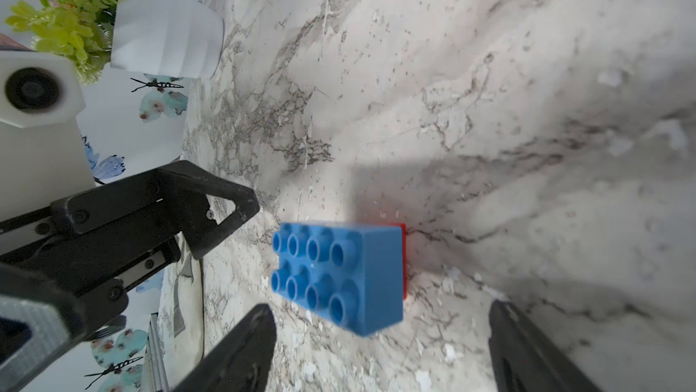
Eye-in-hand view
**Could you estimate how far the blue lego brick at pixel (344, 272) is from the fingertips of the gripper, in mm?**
Around 21 mm to the blue lego brick at pixel (344, 272).

